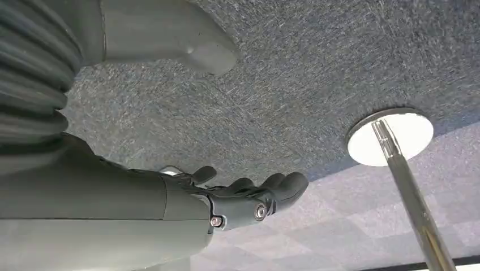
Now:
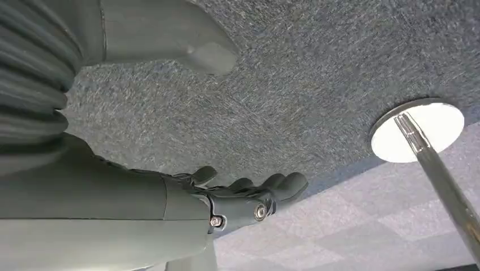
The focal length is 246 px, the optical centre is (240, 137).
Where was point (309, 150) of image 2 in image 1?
[289, 146]
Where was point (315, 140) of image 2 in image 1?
[295, 137]
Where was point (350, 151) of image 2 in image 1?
[328, 150]
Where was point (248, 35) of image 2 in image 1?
[239, 28]
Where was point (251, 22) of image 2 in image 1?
[243, 15]
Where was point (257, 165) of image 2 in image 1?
[237, 156]
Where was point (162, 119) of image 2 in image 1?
[145, 103]
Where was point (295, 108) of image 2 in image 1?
[279, 105]
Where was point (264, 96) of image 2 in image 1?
[250, 90]
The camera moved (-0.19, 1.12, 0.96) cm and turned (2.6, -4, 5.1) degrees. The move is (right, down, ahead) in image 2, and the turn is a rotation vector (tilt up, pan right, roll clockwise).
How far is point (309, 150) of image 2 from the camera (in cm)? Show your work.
Same point in image 1: (289, 146)
Lens distortion: small
Corrected for the turn = (289, 146) rotated by (-2.6, 4, -5.1) degrees = (308, 152)
Shift in y = 152 - 150 = 2 px, too small to triangulate
Depth ≈ 106.1 cm
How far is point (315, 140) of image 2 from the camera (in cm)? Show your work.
Same point in image 1: (295, 137)
Lens distortion: small
Corrected for the turn = (295, 137) rotated by (-2.6, 4, -5.1) degrees = (314, 143)
Shift in y = 143 - 140 = 3 px, too small to triangulate
Depth ≈ 101.8 cm
